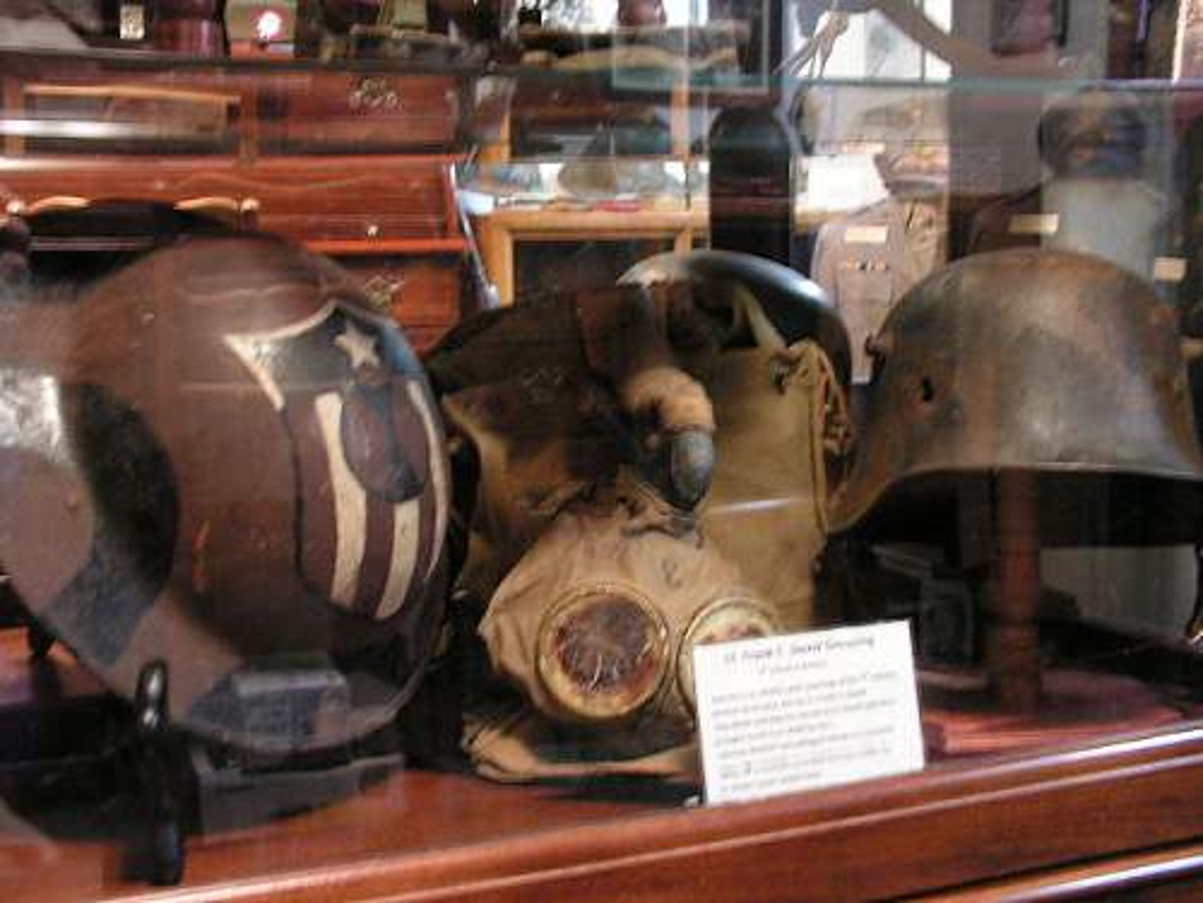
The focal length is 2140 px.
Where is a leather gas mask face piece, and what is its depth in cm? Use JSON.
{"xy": [619, 617], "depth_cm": 124.6}
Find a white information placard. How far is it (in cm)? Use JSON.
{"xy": [807, 711], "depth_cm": 121.5}
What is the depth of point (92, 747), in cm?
122.4
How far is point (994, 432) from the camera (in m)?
1.312
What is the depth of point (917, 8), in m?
1.471
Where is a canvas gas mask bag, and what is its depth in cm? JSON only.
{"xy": [665, 576], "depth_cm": 127.3}
